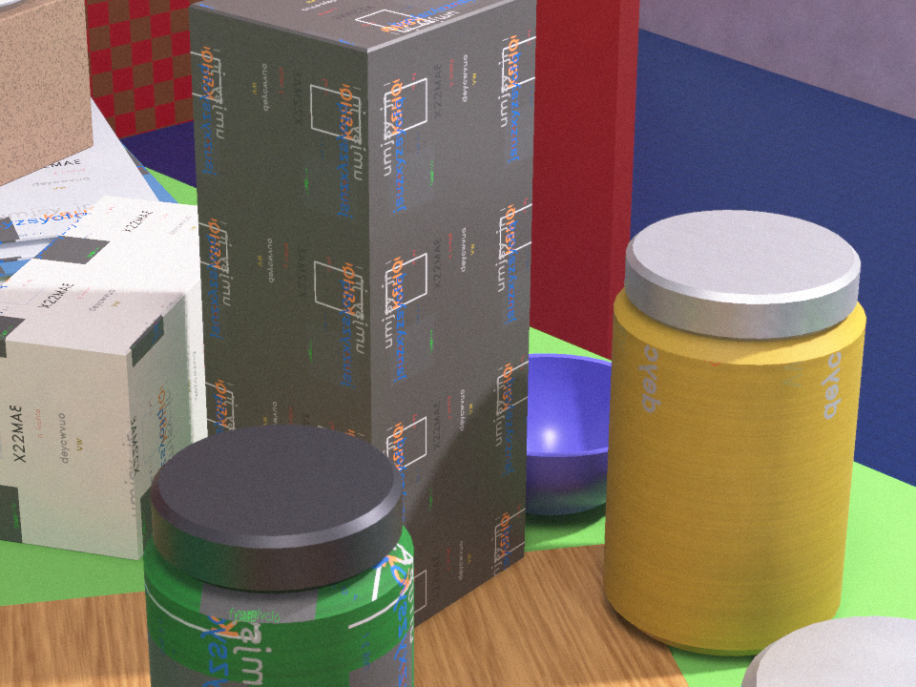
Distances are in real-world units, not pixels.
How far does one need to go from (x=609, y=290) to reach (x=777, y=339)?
1.842 meters

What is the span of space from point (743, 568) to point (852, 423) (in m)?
0.055

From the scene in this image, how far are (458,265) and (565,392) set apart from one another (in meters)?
0.153

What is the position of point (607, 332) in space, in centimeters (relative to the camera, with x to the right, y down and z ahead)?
(16.6, -1.2, 252.6)

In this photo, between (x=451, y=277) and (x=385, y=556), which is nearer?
(x=385, y=556)

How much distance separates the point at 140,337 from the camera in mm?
741

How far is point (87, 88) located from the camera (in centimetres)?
98.5

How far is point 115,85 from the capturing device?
3.551m

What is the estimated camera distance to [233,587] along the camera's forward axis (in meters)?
0.515

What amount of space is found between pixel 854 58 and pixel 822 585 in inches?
124.22

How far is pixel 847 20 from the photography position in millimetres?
3756

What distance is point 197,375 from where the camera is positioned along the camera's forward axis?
79.6cm

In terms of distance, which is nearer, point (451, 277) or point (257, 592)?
point (257, 592)

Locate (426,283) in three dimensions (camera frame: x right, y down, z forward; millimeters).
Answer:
(-10, -18, 678)

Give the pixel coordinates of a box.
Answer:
[376, 248]

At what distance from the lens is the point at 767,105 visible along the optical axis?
3.758m

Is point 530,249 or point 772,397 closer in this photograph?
point 772,397

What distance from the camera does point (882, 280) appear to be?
10.166 ft
